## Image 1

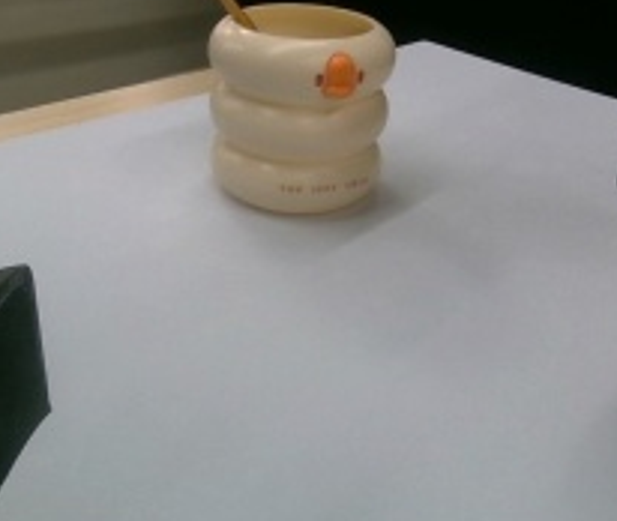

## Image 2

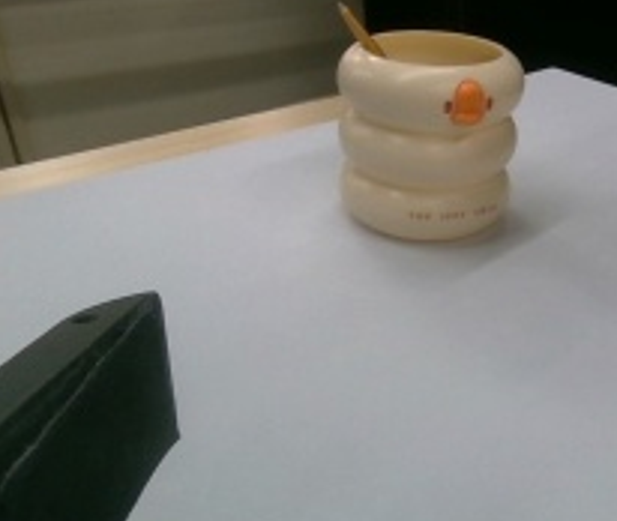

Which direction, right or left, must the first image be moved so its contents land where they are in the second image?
Right
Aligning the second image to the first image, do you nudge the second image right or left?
Left
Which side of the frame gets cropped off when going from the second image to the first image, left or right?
Left
